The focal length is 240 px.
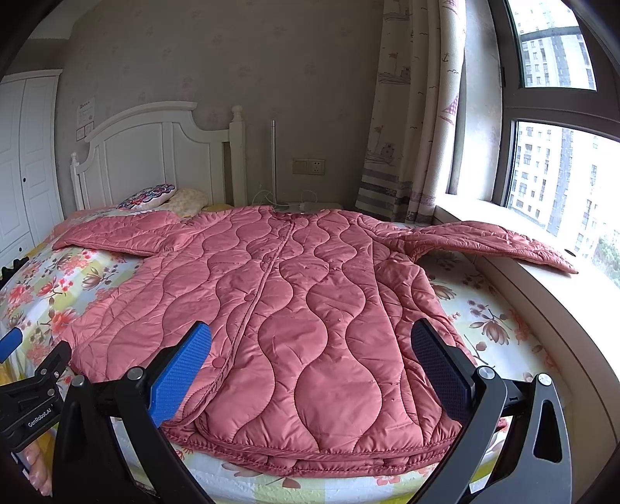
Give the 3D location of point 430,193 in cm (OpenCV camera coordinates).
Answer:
(35.4, -18.6, 64.1)

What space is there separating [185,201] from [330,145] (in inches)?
32.91

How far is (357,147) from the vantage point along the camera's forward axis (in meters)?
1.224

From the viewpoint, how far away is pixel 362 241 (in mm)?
486

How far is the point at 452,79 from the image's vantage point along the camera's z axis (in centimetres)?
45.3

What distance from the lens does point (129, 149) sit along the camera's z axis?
3.663 feet

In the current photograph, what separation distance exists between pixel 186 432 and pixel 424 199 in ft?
2.470

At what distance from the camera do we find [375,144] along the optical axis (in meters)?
0.964

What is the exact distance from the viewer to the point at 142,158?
1.155m

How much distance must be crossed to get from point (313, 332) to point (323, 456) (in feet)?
0.458

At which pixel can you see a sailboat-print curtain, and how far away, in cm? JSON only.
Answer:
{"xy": [411, 116], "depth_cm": 69.6}

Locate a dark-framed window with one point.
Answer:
(554,163)

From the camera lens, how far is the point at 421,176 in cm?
63.9

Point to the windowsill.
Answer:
(545,283)

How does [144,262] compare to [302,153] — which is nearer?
[144,262]

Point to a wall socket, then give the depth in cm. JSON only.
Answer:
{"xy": [309, 165], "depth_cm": 127.0}

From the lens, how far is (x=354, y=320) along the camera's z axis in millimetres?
279

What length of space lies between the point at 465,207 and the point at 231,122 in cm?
117.4

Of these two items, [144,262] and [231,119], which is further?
[231,119]

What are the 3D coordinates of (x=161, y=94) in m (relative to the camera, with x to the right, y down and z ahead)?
(-0.929, -0.995, 1.008)
